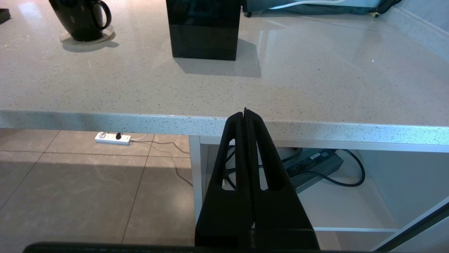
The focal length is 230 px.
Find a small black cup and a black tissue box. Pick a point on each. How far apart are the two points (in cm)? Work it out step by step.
Small black cup: at (78, 18), depth ≈ 45.4 cm
Black tissue box: at (204, 27), depth ≈ 41.5 cm
Difference in the image plane ≈ 26.3 cm
Depth difference = 45.4 − 41.5 = 3.9 cm
Distance = √(difference in the image plane² + depth difference²) = √(26.3² + 3.9²) = 26.6 cm
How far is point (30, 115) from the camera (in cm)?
32.3
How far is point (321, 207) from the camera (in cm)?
70.2
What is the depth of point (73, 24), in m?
0.459
